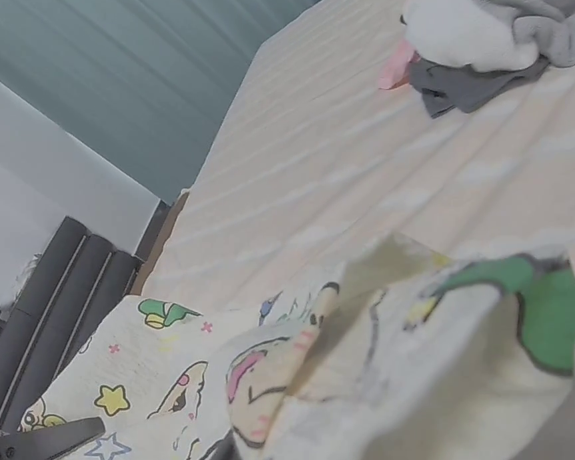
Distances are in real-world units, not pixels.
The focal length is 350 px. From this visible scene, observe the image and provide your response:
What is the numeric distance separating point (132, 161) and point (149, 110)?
1.427ft

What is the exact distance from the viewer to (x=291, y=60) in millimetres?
799

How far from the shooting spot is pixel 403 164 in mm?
329

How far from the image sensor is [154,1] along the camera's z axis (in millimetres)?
1263

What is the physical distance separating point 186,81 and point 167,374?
1.670 m

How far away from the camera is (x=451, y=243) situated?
0.796ft

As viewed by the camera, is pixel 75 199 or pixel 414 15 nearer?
pixel 414 15

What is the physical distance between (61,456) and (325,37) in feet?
2.772

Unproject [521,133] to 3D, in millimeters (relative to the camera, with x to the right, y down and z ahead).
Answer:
(191, -79, 248)

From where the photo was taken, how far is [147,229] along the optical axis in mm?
2163

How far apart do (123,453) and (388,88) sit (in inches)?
18.06

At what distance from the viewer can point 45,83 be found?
5.178ft

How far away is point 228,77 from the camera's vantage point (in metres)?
1.556

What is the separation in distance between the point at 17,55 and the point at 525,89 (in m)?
2.194

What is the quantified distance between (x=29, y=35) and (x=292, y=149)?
178.8 centimetres

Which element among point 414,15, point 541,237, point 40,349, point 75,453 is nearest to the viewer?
point 75,453

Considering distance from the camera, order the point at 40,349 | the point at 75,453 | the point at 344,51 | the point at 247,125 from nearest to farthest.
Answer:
the point at 75,453 → the point at 344,51 → the point at 247,125 → the point at 40,349

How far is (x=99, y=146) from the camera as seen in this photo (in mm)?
1929

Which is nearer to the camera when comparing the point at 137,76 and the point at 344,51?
the point at 344,51

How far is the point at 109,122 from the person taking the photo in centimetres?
179.8

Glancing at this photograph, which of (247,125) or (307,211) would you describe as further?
(247,125)

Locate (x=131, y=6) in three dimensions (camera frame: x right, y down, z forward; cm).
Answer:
(-67.4, -99.0, 127.6)

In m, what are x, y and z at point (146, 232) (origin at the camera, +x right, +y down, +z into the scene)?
(-0.920, 0.013, 2.153)
